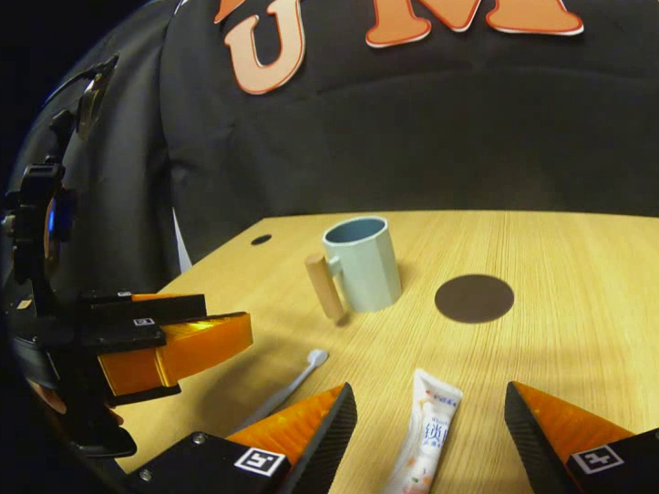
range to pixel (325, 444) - 9 centimeters
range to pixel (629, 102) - 27 centimeters
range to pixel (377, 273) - 34 centimeters
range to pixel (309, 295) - 44 centimeters
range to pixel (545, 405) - 8 centimeters
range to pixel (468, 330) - 28 centimeters
